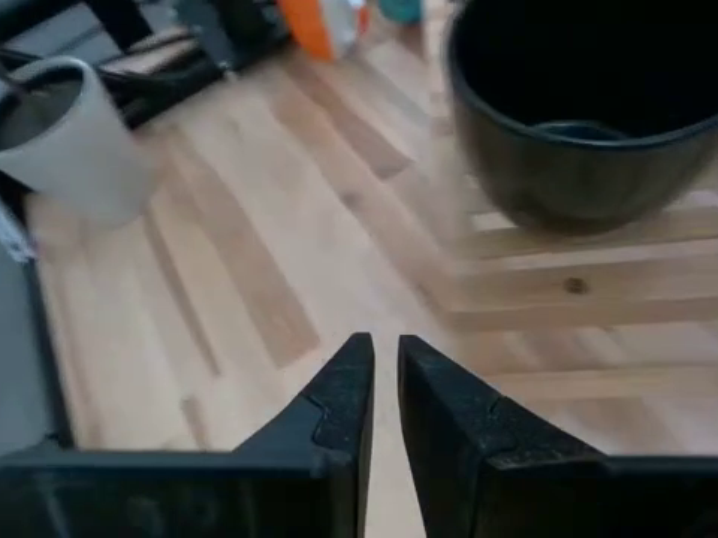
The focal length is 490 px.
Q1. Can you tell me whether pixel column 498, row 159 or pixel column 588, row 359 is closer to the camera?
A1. pixel column 498, row 159

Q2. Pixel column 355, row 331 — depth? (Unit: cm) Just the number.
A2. 42.1

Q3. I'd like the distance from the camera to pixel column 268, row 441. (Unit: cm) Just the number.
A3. 6.1

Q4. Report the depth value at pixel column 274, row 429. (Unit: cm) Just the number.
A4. 6.5

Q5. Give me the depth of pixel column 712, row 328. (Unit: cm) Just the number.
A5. 37.5

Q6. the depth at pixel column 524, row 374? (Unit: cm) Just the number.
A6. 38.9

